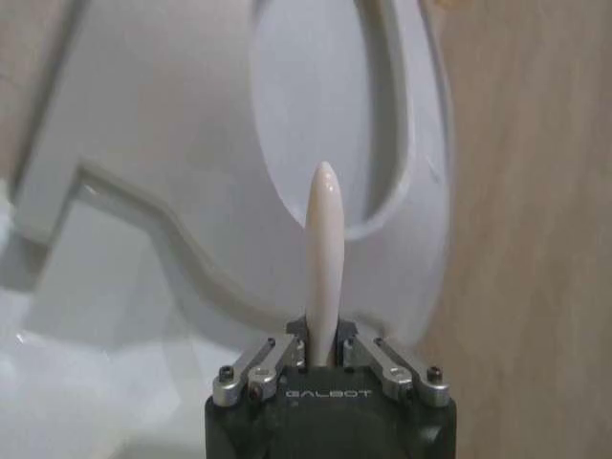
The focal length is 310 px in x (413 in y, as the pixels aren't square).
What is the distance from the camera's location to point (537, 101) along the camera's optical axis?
2.046 feet

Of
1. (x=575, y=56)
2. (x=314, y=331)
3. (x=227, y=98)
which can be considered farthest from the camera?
(x=575, y=56)

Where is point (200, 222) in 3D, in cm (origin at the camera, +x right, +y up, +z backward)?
(-8.1, 0.7, -23.7)

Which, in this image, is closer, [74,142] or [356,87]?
[74,142]

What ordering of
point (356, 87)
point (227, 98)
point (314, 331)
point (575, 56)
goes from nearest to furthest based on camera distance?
point (314, 331)
point (227, 98)
point (356, 87)
point (575, 56)

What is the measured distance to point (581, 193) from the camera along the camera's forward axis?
0.52m

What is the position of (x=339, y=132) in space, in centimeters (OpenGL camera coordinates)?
(3.8, 9.0, -36.4)

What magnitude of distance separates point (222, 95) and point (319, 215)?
0.364 ft

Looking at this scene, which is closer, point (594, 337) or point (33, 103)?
point (33, 103)

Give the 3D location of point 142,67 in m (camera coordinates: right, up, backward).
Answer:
(-0.104, 0.079, -0.195)

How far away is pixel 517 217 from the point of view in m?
0.58

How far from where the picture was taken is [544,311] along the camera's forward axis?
50.6 cm

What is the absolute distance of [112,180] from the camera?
0.21 meters

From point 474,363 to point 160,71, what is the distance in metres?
0.59

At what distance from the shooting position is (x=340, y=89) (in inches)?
14.58

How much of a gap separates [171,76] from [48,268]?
12.4cm

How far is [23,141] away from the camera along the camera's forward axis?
0.592 ft

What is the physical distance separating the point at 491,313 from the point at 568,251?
0.14 metres

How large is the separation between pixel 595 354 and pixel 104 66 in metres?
0.63

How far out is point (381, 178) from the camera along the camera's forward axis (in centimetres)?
34.9

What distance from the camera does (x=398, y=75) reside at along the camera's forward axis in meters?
0.37

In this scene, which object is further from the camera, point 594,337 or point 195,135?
point 594,337

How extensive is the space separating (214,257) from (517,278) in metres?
0.54
